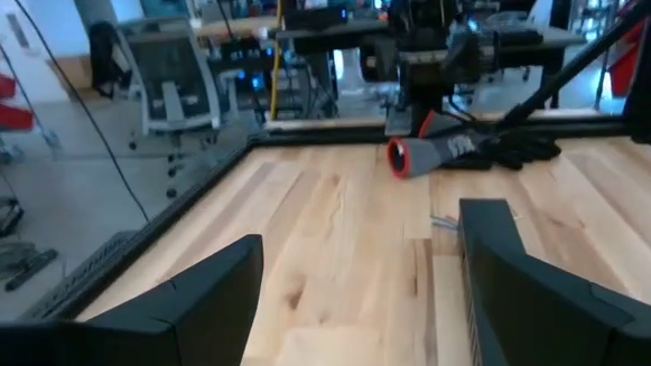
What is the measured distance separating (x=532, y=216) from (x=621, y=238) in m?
0.093

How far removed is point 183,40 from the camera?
2266 millimetres

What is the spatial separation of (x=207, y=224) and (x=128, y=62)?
7.293ft

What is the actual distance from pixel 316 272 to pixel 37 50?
16.481 ft

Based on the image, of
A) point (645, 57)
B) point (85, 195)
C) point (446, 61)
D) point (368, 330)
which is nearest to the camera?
point (368, 330)

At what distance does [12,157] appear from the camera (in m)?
3.611

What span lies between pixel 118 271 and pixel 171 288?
1.426ft

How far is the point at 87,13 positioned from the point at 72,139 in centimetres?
151.2

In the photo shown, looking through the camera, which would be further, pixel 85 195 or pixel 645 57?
pixel 85 195

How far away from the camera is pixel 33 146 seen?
379.8 cm

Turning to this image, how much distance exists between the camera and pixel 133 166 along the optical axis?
124.66 inches

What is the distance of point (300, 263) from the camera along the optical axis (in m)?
0.414

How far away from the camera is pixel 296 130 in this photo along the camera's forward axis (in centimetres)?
83.5

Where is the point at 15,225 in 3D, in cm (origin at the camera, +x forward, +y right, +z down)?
(241.7, -201.6, 27.8)

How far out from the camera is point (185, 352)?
62 mm

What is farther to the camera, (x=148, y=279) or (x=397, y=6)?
(x=397, y=6)

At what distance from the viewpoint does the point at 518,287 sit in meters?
0.081

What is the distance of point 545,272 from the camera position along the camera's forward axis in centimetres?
7.8

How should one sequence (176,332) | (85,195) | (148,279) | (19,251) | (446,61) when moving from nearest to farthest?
(176,332), (148,279), (446,61), (19,251), (85,195)

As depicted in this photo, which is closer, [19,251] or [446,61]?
[446,61]

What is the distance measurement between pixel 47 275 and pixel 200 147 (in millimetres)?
1538

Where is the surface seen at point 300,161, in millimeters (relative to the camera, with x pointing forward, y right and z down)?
(708, -47, -41)

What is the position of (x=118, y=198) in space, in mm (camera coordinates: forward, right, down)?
(2611, -1463, 112)
